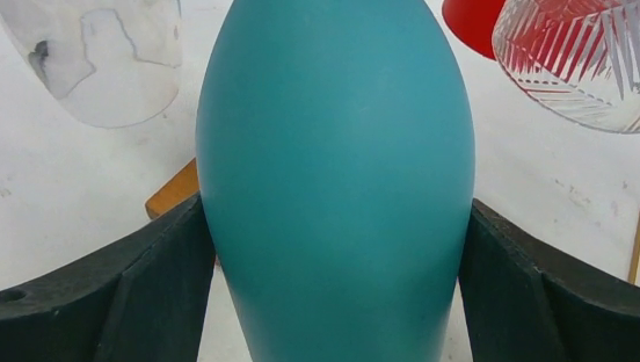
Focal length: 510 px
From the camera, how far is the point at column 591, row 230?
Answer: 16.4 inches
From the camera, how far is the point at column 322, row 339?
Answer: 4.5 inches
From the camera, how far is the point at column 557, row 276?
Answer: 3.4 inches
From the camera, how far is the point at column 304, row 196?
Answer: 3.8 inches
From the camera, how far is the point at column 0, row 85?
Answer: 17.4 inches
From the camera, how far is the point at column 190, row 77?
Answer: 18.6 inches
